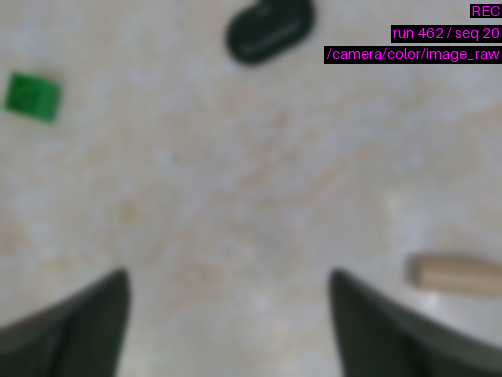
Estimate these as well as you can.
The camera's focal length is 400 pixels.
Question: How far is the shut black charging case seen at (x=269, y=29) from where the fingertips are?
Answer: ~7.9 inches.

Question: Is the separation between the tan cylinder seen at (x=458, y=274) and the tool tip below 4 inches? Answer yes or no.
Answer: No.

